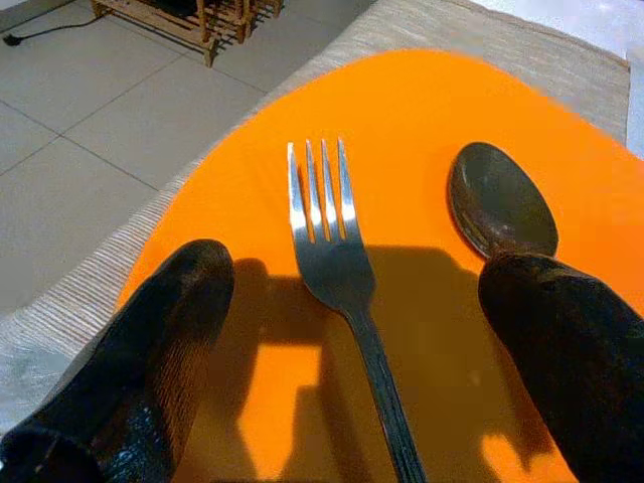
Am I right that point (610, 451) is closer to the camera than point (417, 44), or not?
Yes
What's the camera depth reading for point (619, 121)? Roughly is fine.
24 cm
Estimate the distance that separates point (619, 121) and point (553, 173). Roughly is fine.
11 cm
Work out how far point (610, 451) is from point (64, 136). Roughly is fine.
121 cm
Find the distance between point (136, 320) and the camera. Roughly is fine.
7 cm
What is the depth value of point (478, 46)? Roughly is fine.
26 cm
